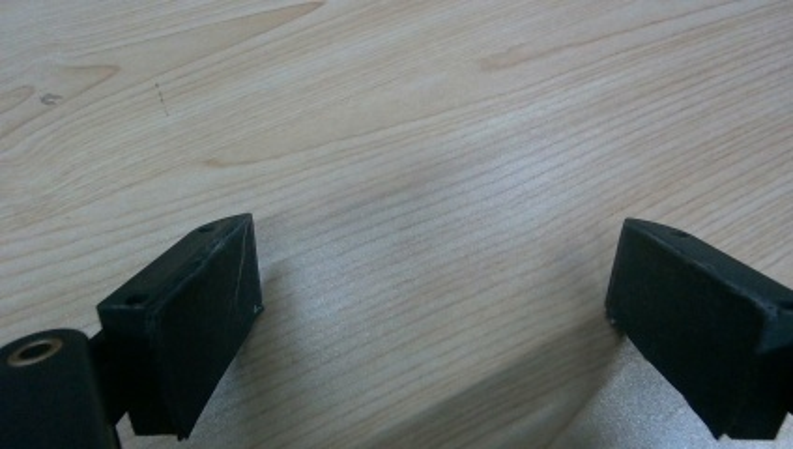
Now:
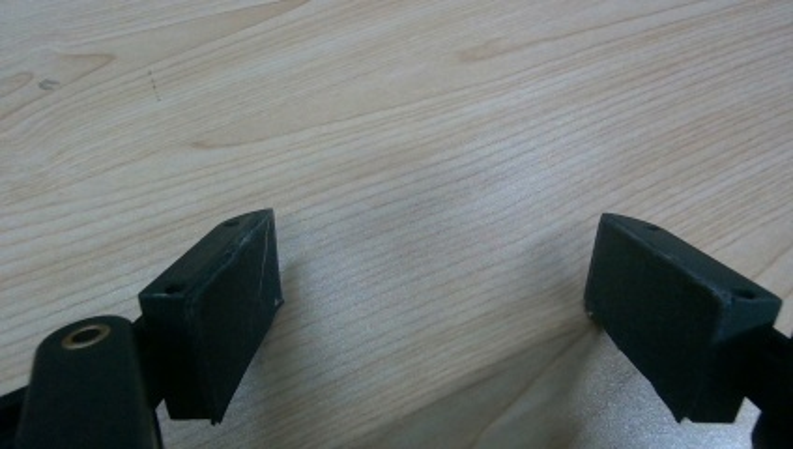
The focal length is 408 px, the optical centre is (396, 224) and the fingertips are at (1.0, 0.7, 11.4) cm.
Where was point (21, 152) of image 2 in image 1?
[24, 173]
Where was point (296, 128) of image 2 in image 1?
[313, 143]
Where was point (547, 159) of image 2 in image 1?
[578, 174]
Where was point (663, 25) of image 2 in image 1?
[691, 28]
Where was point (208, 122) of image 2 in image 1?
[220, 138]
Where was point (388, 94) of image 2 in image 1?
[408, 106]
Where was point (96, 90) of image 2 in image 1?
[101, 105]
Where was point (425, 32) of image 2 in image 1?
[445, 38]
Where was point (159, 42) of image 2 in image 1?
[166, 51]
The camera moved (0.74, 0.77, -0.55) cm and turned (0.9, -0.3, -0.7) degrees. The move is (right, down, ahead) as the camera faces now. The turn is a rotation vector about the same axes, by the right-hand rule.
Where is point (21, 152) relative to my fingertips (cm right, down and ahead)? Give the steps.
Same point in image 1: (24, 173)
Lens distortion: small
Corrected for the turn = (24, 173) rotated by (-0.9, 0.3, 0.7) degrees = (29, 175)
Parallax in y = 175 − 152 = 23 px
Pixels from centre = 175 − 224 = -49 px
Depth = (focal length × move down − pixels from centre × move ahead) ÷ parallax = (408 × 0.77 − (-49) × (-0.55)) ÷ 23 = (314.16 − 26.95) ÷ 23 = 287.21 ÷ 23 = 12.5 cm
Right of the camera = (x − centre x) × depth ÷ focal length = (21 − 396) × 12.5 ÷ 408 = -11.5 cm
Down from the camera = (y − centre y) × depth ÷ focal length = (152 − 224) × 12.5 ÷ 408 = -2.2 cm
From the fingertips = (right, down, depth) − fingertips = (-11.5, -2.2, 12.5) − (1.0, 0.7, 11.4) = (-12.5, -2.9, 1.1) cm
Between the fingers? no
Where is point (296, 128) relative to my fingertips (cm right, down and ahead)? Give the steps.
Same point in image 1: (313, 143)
Lens distortion: small
Corrected for the turn = (313, 143) rotated by (-0.9, 0.3, 0.7) degrees = (316, 149)
Parallax in y = 149 − 128 = 21 px
Pixels from centre = 149 − 224 = -75 px
Depth = (focal length × move down − pixels from centre × move ahead) ÷ parallax = (408 × 0.77 − (-75) × (-0.55)) ÷ 21 = (314.16 − 41.25) ÷ 21 = 272.91 ÷ 21 = 13.0 cm
Right of the camera = (x − centre x) × depth ÷ focal length = (296 − 396) × 13.0 ÷ 408 = -3.2 cm
Down from the camera = (y − centre y) × depth ÷ focal length = (128 − 224) × 13.0 ÷ 408 = -3.1 cm
From the fingertips = (right, down, depth) − fingertips = (-3.2, -3.1, 13.0) − (1.0, 0.7, 11.4) = (-4.2, -3.8, 1.6) cm
Between the fingers? no
